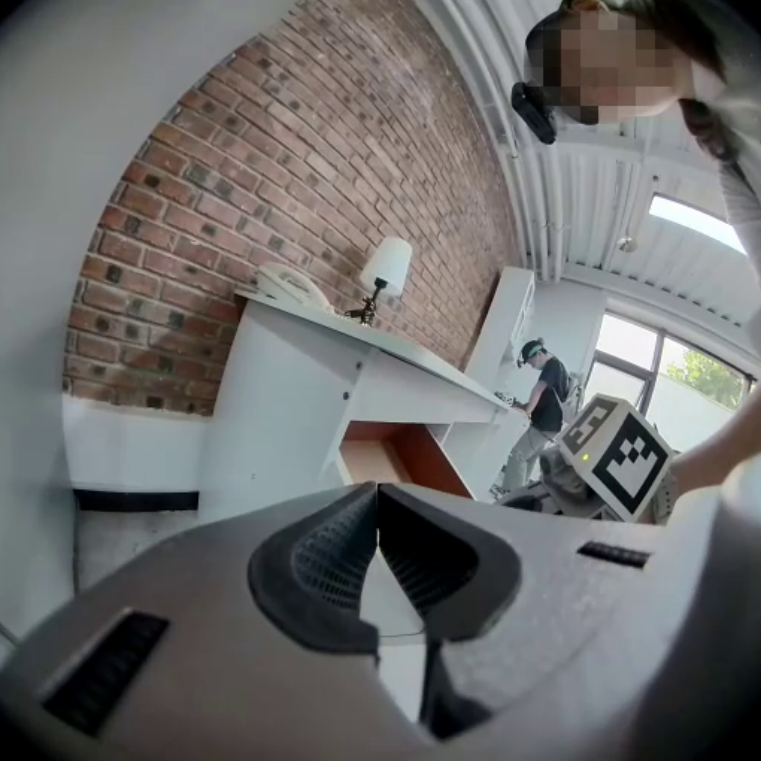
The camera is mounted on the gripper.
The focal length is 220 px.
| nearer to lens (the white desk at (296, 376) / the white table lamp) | the white desk |
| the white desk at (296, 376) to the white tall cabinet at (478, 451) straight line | 0.843 meters |
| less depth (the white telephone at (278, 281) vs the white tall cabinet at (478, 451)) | the white telephone |
